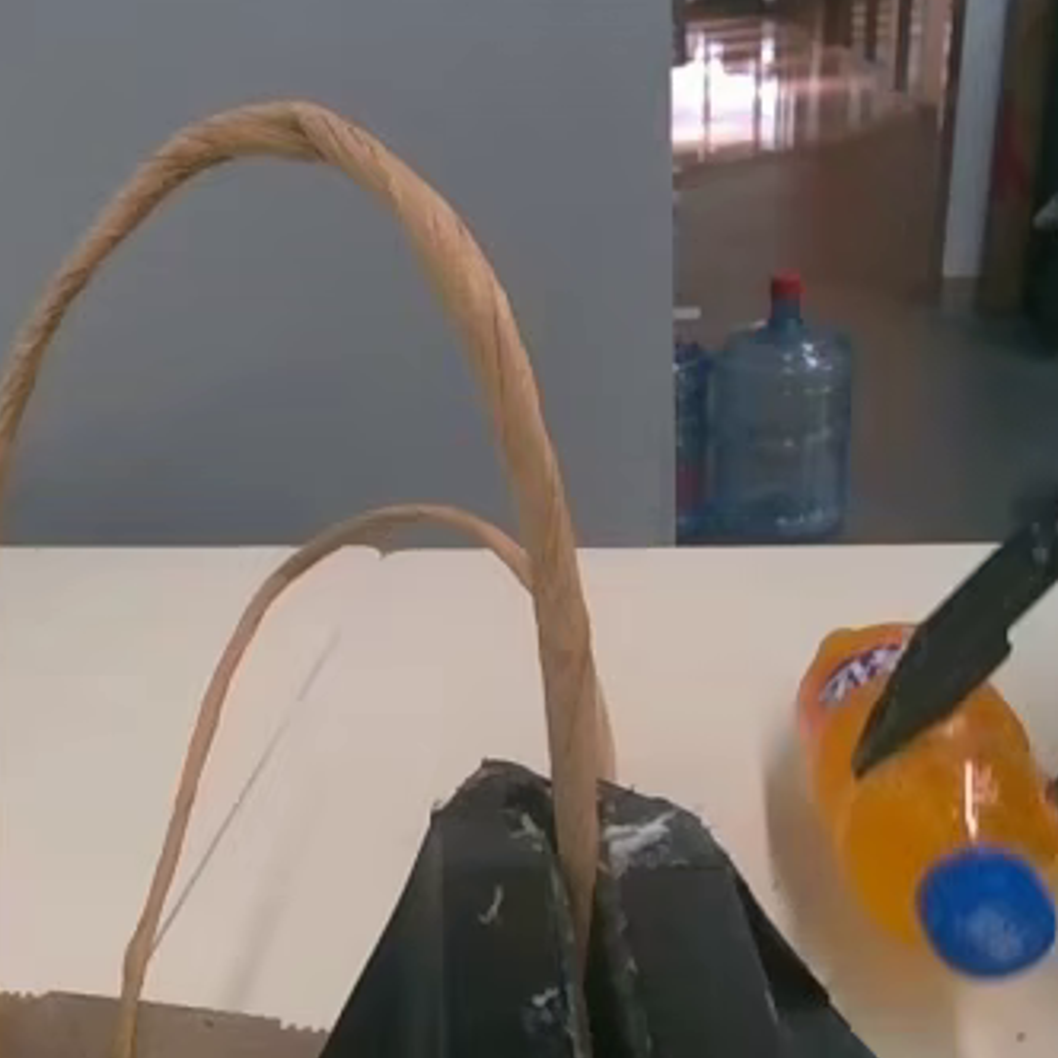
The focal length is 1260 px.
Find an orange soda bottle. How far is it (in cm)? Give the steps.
Location: (948, 836)
Opposite edges: (836, 847), (1030, 750)
Size in pixels = √((1030 - 836)² + (847 - 750)²) = 217 px
Real size ≈ 5.4 cm
Depth = focal length × real size / size in pixels = 1260 × 5.4 / 217 = 31.4 cm
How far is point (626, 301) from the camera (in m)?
0.69
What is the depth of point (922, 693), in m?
0.31
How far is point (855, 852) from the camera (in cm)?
32.7
